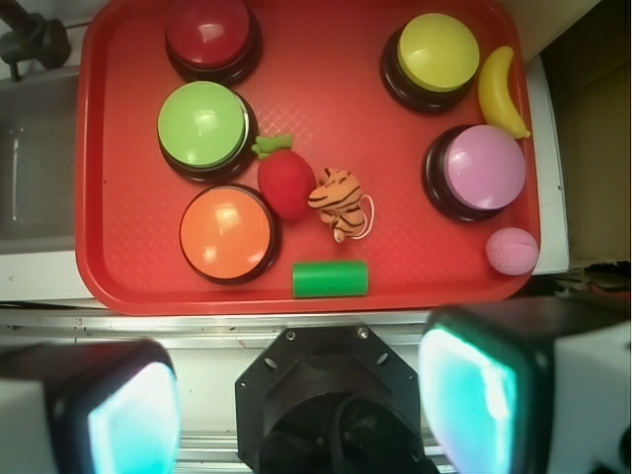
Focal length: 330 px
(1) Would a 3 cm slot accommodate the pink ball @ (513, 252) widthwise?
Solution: no
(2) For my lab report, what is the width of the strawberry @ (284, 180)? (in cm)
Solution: About 4.6 cm, judging by the image.
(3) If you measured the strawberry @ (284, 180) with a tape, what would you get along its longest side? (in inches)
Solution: around 2.8 in
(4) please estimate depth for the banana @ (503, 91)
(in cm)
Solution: It's about 28.0 cm away.
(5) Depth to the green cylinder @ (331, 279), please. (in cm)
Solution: 27.8 cm, roughly.
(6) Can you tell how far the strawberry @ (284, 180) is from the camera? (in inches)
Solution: 10.4 in from the camera.
